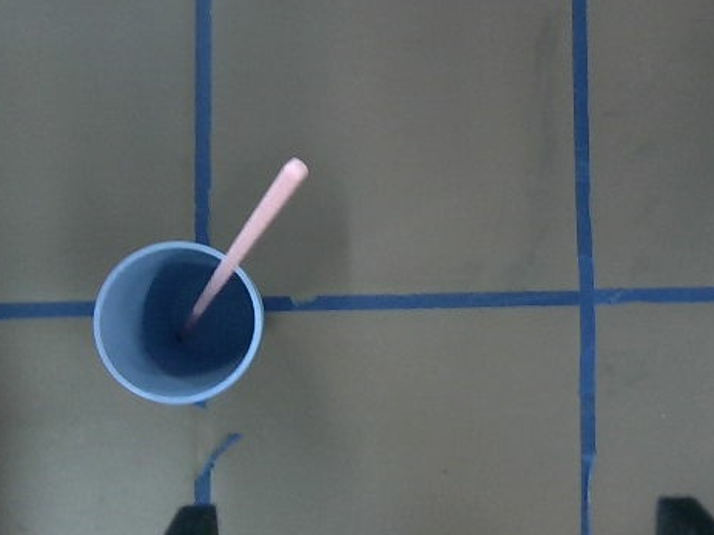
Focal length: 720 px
What depth would a depth sensor at the camera report for the surface at 474,440?
1. 453 mm
2. 681 mm
Answer: 1
What depth would a depth sensor at the camera report for the surface at 315,20?
1. 1646 mm
2. 454 mm
3. 865 mm
4. 239 mm
Answer: 2
What depth would a depth sensor at the camera report for the surface at 383,398?
1. 802 mm
2. 1422 mm
3. 2522 mm
4. 452 mm
Answer: 4
What depth would a depth sensor at the camera report for the surface at 215,290?
1. 792 mm
2. 362 mm
3. 165 mm
4. 1734 mm
Answer: 2
What depth would a depth sensor at the camera report for the surface at 694,147?
1. 459 mm
2. 850 mm
3. 248 mm
Answer: 1
What depth would a depth sensor at the camera report for the surface at 171,316?
1. 1247 mm
2. 747 mm
3. 448 mm
Answer: 3
Please report the distance between the lens and the surface at 517,487.
1. 454 mm
2. 233 mm
Answer: 1
